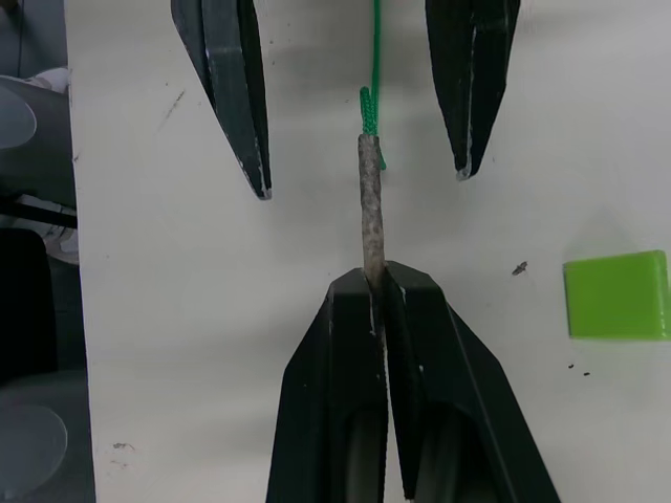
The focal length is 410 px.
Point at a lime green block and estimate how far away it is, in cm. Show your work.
Location: (615, 293)
Edge pixels: (614, 255), (620, 339)
Size in pixels = sqrt((620 - 614)^2 + (339 - 255)^2) = 84 px
Real size: about 2.8 cm
Distance from the camera = focal length * real size / size in pixels = 410 * 2.8 / 84 = 13.7 cm
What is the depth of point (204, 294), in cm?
15.1
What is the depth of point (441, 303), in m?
0.076
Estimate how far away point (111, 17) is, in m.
0.175
